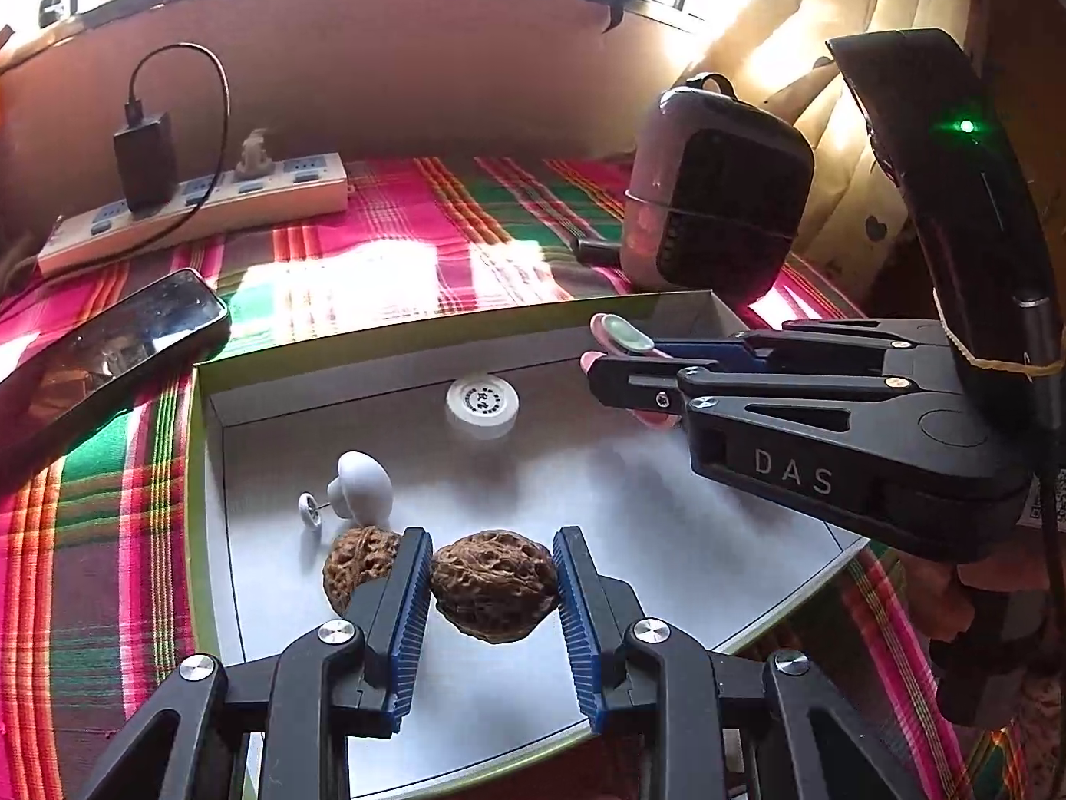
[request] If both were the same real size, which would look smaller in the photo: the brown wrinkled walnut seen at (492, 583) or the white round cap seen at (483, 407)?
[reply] The white round cap
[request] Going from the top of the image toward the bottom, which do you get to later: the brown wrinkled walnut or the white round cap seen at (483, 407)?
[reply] The brown wrinkled walnut
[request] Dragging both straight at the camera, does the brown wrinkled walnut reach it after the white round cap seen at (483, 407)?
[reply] No
